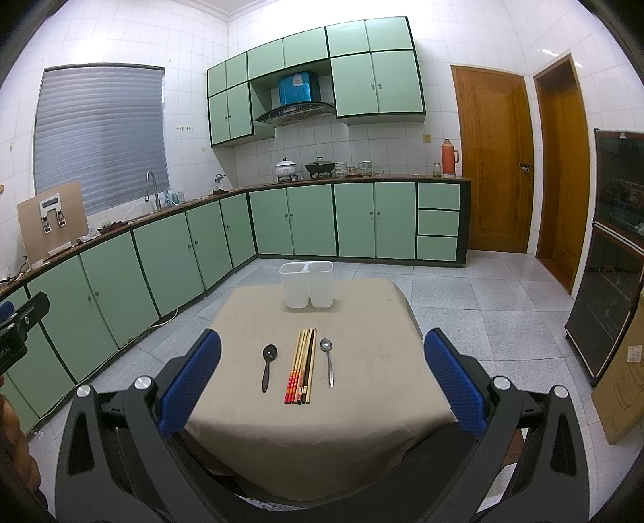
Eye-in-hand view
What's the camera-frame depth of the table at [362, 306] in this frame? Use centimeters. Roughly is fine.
I'd say 72 centimeters.
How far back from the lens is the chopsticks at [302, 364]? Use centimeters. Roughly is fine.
Roughly 52 centimeters.
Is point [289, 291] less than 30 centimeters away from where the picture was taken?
No.
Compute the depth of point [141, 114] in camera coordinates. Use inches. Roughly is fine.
It's about 60 inches away.
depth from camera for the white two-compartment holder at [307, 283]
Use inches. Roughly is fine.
Estimated at 28 inches.
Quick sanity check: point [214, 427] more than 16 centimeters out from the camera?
Yes.
